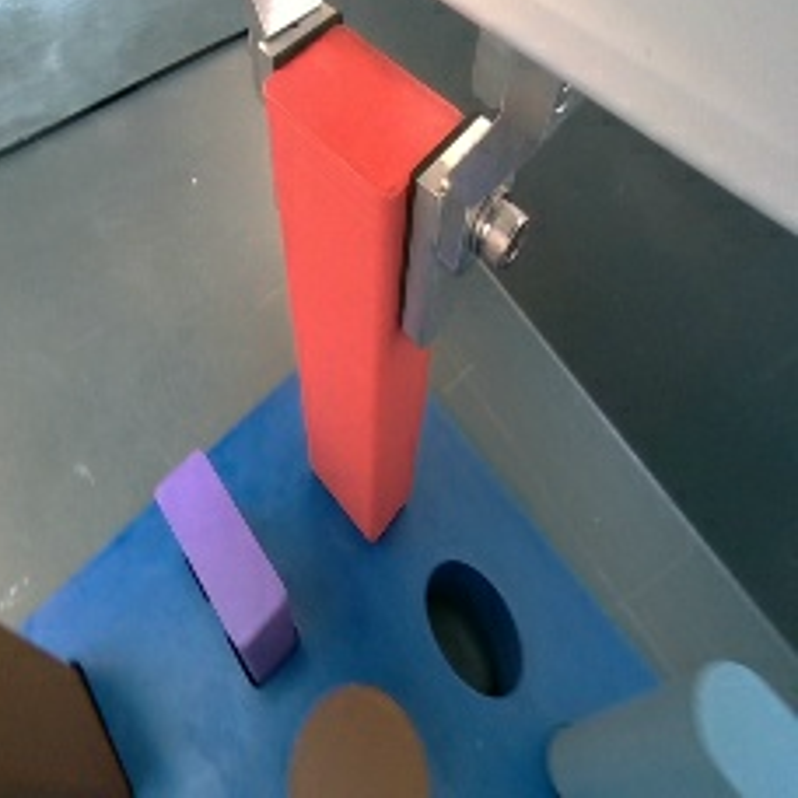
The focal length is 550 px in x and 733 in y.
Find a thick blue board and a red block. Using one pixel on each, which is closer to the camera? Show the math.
Thick blue board: pixel (183, 719), depth: about 20.8 cm
Red block: pixel (348, 127), depth: about 11.9 cm
Depths: 11.9 < 20.8
Closer to the camera: red block
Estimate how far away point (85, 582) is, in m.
0.228
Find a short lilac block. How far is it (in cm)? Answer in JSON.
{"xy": [250, 596], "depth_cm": 17.7}
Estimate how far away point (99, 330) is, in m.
0.341
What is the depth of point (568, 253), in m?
0.313
